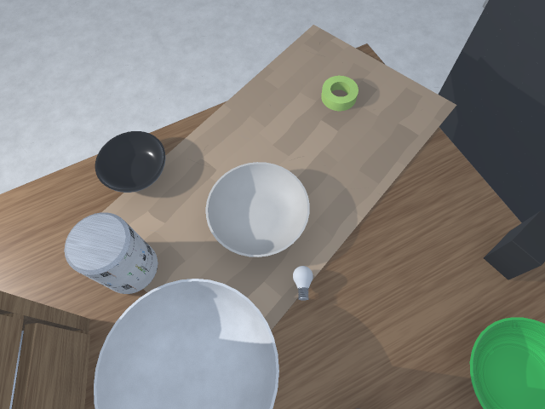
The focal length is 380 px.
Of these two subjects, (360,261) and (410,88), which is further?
(410,88)

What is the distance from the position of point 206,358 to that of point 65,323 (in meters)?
0.170

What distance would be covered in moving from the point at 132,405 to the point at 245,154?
367 mm

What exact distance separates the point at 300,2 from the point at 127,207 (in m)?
1.550

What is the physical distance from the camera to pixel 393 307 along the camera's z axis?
19.35 inches

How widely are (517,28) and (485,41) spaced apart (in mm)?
80

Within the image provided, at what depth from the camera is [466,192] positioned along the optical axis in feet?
1.829

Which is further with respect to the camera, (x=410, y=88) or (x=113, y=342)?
(x=410, y=88)

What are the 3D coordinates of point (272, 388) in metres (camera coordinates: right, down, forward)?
(0.000, 0.197, 0.404)

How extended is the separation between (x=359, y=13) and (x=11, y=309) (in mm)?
1781

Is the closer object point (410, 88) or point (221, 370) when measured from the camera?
point (221, 370)

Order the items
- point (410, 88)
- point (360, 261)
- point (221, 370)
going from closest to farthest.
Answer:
point (221, 370)
point (360, 261)
point (410, 88)

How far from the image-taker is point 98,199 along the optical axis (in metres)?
0.570

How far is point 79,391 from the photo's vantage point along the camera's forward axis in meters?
0.430

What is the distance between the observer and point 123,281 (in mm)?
454

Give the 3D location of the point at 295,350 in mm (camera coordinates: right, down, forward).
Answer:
(28, 183, 473)

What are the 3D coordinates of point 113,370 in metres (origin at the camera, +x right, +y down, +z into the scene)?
(-0.180, 0.188, 0.427)

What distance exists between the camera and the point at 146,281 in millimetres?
495

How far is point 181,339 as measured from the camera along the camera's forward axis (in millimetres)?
475

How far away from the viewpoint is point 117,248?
16.42 inches

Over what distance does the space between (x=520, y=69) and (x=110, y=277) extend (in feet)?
2.823

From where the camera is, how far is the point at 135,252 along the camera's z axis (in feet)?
1.448

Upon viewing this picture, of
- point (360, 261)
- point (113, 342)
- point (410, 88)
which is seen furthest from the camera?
point (410, 88)
